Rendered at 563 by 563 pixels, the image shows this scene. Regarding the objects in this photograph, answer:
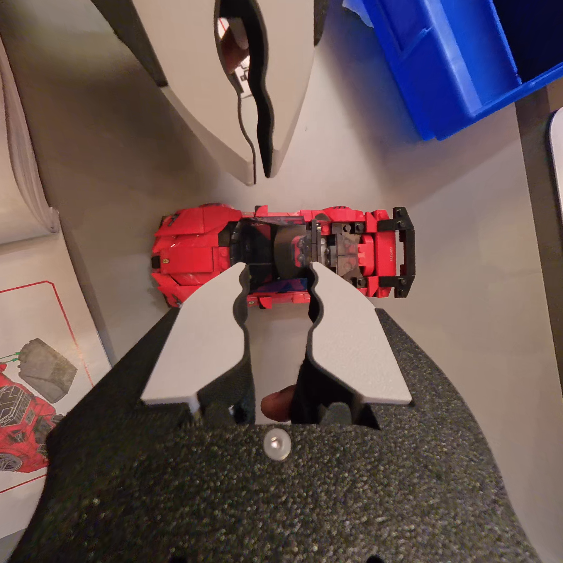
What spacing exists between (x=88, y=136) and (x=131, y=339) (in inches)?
5.47

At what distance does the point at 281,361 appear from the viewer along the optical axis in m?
0.192

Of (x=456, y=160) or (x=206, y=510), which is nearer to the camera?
(x=206, y=510)

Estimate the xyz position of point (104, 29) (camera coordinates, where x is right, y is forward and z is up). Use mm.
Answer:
(-116, 156, 166)

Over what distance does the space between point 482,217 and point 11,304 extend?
1.259 feet

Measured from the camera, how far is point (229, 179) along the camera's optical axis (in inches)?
7.01

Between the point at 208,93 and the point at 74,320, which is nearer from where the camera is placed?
the point at 208,93

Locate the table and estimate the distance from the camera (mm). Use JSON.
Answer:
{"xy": [456, 243], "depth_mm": 228}

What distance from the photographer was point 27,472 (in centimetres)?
15.4

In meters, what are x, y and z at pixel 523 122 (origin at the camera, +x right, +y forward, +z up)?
(0.247, 0.241, 0.162)

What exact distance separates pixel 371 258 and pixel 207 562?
0.169 meters

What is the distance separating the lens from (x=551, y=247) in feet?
0.841

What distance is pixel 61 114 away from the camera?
152mm

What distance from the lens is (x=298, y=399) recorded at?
9.3 cm

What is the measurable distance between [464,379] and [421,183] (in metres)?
0.197

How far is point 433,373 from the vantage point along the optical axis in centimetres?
7.0

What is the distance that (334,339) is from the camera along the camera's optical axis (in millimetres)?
80
